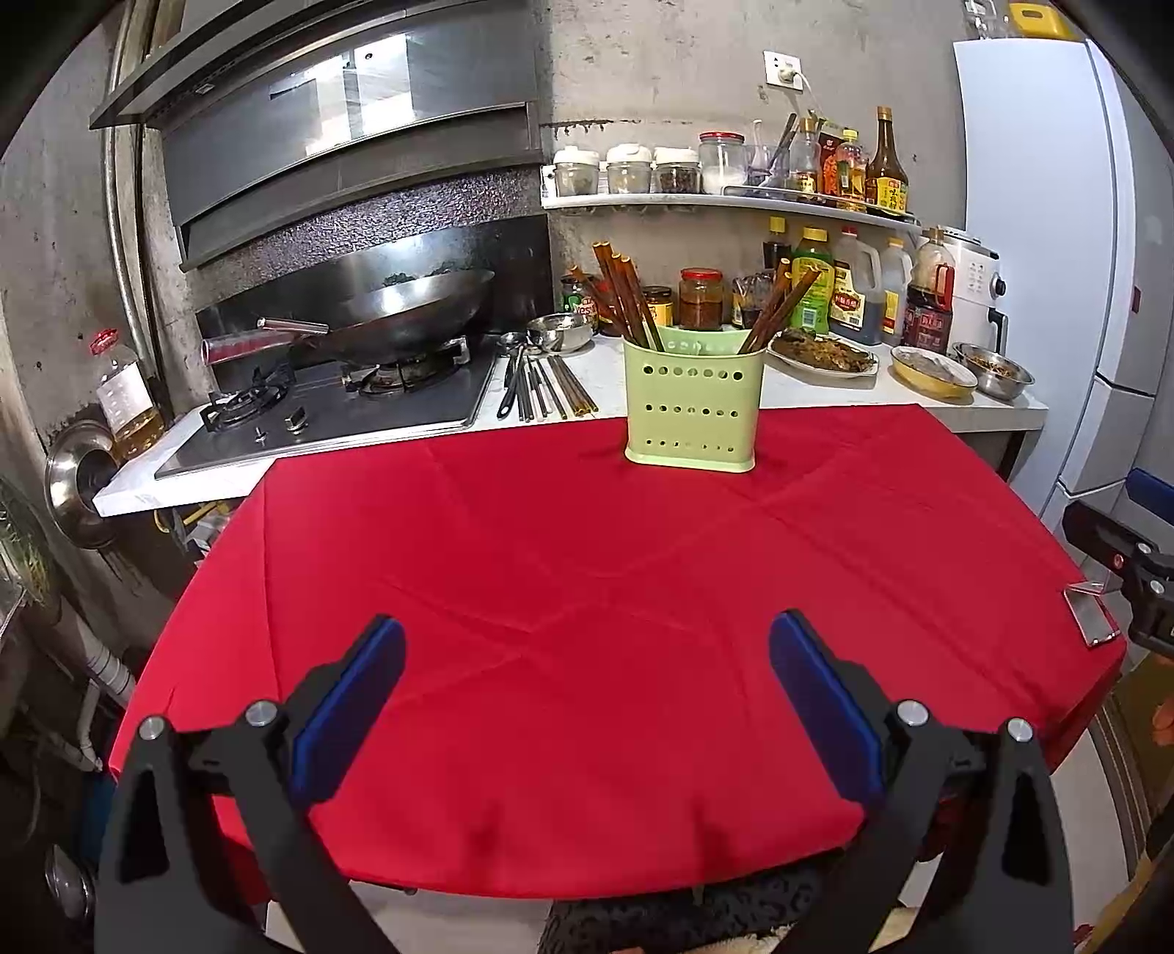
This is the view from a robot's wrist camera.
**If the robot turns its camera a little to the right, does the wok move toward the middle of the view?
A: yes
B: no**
B

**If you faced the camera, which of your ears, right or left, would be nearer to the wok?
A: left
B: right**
B

